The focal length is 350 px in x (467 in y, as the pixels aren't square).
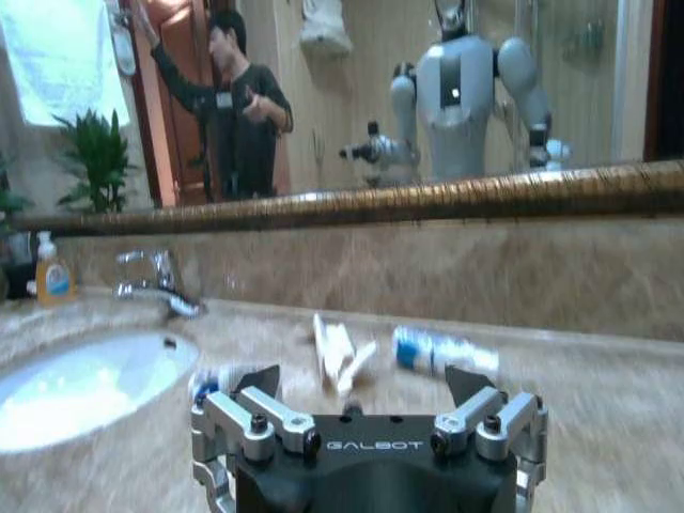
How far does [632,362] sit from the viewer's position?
0.425 metres

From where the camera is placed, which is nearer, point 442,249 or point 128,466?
point 128,466

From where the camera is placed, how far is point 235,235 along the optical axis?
74.8cm

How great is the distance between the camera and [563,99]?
6.020 ft

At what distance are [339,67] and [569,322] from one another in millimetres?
2310

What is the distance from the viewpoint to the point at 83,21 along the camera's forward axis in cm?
150.8

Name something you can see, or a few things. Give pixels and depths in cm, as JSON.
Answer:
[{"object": "blue-and-white tube", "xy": [445, 350], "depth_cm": 44.5}]

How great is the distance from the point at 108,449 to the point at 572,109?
2.181 metres

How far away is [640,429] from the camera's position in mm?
338

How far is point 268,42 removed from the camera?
2.339 meters

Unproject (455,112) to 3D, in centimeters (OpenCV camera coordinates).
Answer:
(41.0, -41.9, 128.5)

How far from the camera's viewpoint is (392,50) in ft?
7.522

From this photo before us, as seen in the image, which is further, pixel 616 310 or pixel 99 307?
pixel 99 307

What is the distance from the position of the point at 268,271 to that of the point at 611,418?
0.597 metres

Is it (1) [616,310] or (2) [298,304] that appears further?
(2) [298,304]

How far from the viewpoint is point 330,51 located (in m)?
2.539

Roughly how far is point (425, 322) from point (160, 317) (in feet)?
1.979

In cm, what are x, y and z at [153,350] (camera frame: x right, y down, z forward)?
(-38.6, 13.1, 69.2)
